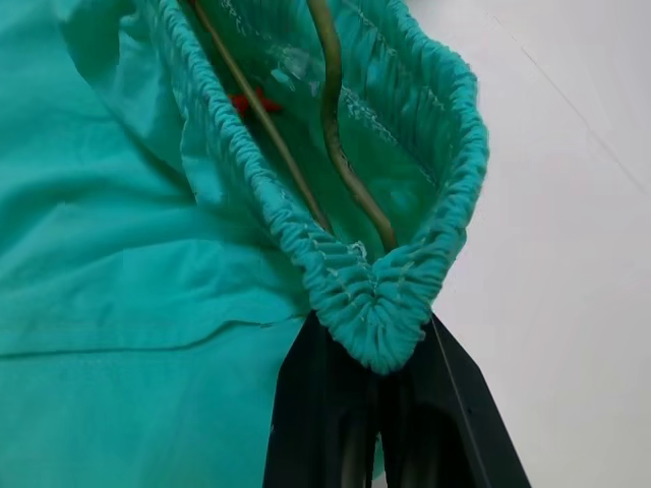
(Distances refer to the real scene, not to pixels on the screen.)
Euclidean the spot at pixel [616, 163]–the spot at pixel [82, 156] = 32.2 centimeters.
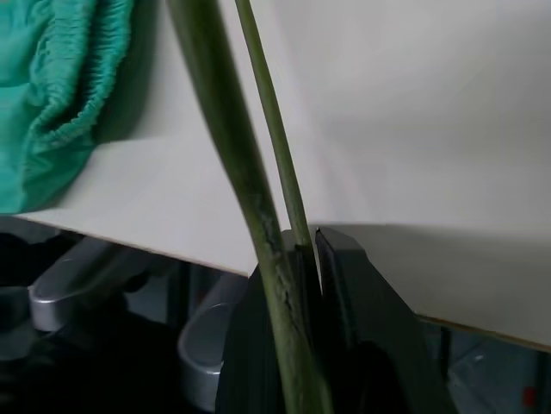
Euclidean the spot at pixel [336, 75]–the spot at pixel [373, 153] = 2.7 centimeters.
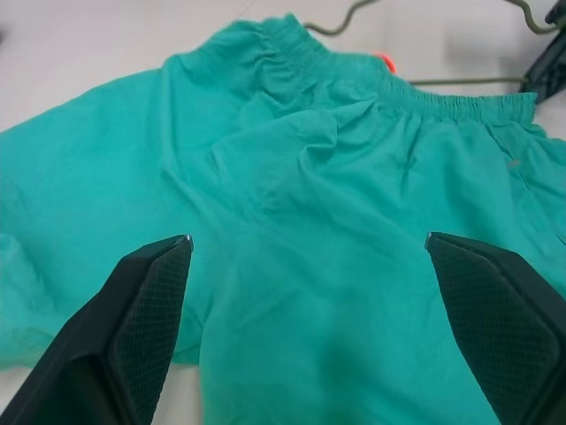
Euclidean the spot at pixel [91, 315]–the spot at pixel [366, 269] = 15.9 centimeters.
